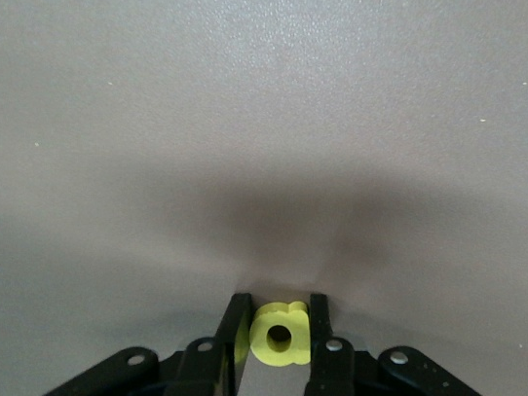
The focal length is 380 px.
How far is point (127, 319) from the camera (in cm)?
15.7
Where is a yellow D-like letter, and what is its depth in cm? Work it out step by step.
Pixel: (281, 326)
Edge pixels: (277, 302), (281, 365)
Span in the image = sqrt((281 - 277)^2 + (365 - 302)^2) = 63 px
True span: about 2.4 cm
Distance from the camera = focal length * true span / span in the image = 380 * 2.4 / 63 = 14.5 cm
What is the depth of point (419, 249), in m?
0.153
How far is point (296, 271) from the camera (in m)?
0.154
